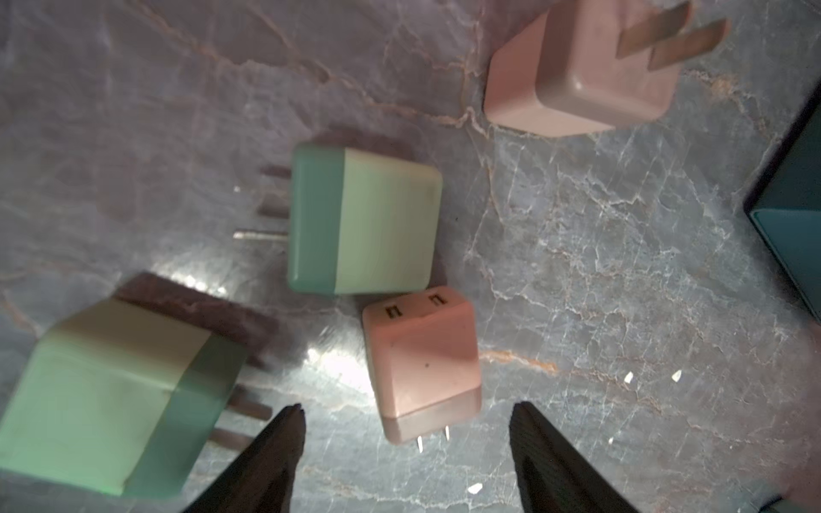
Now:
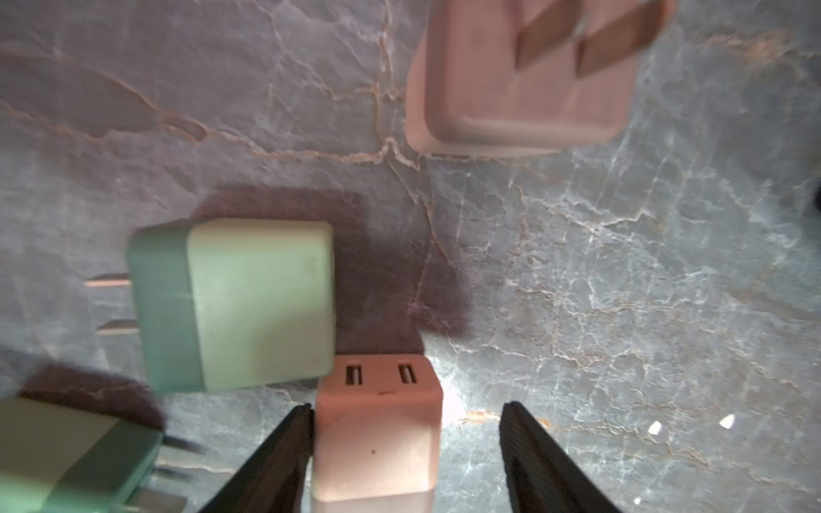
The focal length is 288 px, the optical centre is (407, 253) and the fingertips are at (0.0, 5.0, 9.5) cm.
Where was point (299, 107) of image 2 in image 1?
[406, 70]
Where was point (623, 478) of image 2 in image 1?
[603, 419]
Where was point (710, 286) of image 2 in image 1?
[674, 263]
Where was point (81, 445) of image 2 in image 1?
[193, 344]
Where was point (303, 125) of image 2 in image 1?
[407, 85]
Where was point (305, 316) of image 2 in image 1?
[419, 235]
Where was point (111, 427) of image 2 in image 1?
[210, 335]
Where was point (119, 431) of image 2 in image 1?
[217, 340]
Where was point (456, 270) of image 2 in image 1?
[504, 226]
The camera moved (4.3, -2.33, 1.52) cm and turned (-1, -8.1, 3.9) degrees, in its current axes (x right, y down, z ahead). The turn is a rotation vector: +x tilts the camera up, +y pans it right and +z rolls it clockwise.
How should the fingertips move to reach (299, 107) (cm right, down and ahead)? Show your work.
In image 1: (406, 70)
Lens distortion: small
Corrected for the turn = (406, 70) rotated by (1, 8.1, -3.9) degrees = (434, 61)
Disparity in x = 434 - 299 = 135 px
Pixels from centre = 434 - 407 = 27 px
Depth = (focal length * move right - pixels from centre * move ahead) / disparity = (288 * 4.3 - 27 * 1.52) / 135 = (1238.4 - 41.04) / 135 = 1197.36 / 135 = 8.9 cm
Right of the camera: about -3.3 cm
Down from the camera: about -4.2 cm
From the fingertips = (right, down, depth) - fingertips = (-3.3, -4.2, 8.9) - (0.0, 5.0, 9.5) = (-3.3, -9.2, -0.6) cm
Would the fingertips close on that exact spot? no
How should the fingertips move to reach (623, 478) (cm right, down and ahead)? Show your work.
In image 1: (603, 419)
Lens distortion: small
Corrected for the turn = (603, 419) rotated by (1, 8.1, -3.9) degrees = (679, 415)
Disparity in y = 415 - 478 = -63 px
Pixels from centre = 415 - 253 = 162 px
Depth = (focal length * move down - pixels from centre * move ahead) / disparity = (288 * (-2.33) - 162 * 1.52) / (-63) = (-671.04 - 246.24) / (-63) = -917.28 / (-63) = 14.6 cm
Right of the camera: about 11.0 cm
Down from the camera: about 10.7 cm
From the fingertips = (right, down, depth) - fingertips = (11.0, 10.7, 14.6) - (0.0, 5.0, 9.5) = (11.0, 5.7, 5.1) cm
Would the fingertips close on that exact spot? no
